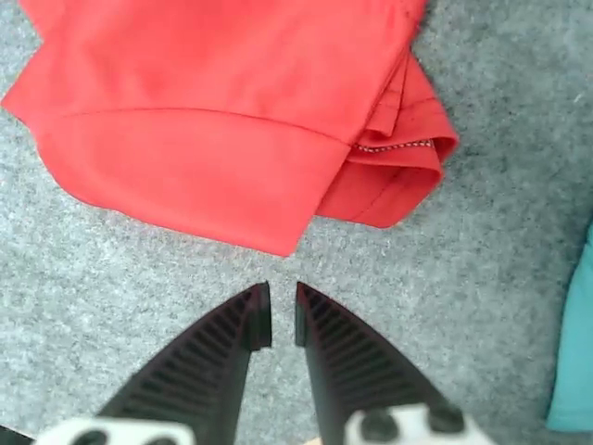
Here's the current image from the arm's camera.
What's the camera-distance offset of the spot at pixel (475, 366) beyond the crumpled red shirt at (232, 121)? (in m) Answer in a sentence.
The spot at pixel (475, 366) sits 0.045 meters further back.
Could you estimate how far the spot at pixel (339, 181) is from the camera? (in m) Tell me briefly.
Maybe 0.179 meters.
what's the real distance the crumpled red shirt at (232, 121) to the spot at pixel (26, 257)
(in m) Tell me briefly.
~0.133 meters
